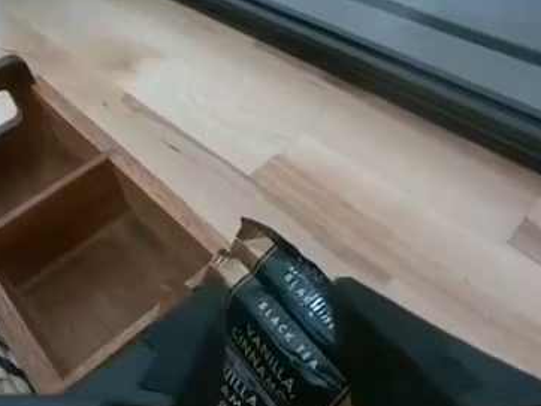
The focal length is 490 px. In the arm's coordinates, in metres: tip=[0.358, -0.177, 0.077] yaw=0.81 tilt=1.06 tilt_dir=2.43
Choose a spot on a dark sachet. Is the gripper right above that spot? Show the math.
Dark sachet: pixel (268, 335)
Where the gripper would land: (281, 332)
Gap right in the picture ≈ -0.004 m
Gap up in the picture ≈ -0.001 m
Picture right, in the arm's axes = (cos(yaw), sin(yaw)) = (cos(0.81), sin(0.81)) = (0.689, 0.724)
Picture up, in the arm's axes = (-sin(yaw), cos(yaw)) = (-0.724, 0.689)
Move = gap right × picture right + gap up × picture up = -0.004 × (0.689, 0.724) + (-0.001) × (-0.724, 0.689) = (-0.002, -0.004) m
Target = tip + move = (0.358, -0.177) + (-0.002, -0.004) = (0.356, -0.181) m
Distance to move = √((-0.002)² + (-0.004)²) = 0.004 m
Lined up (within 0.02 m)? 0.004 < 0.02, so yes
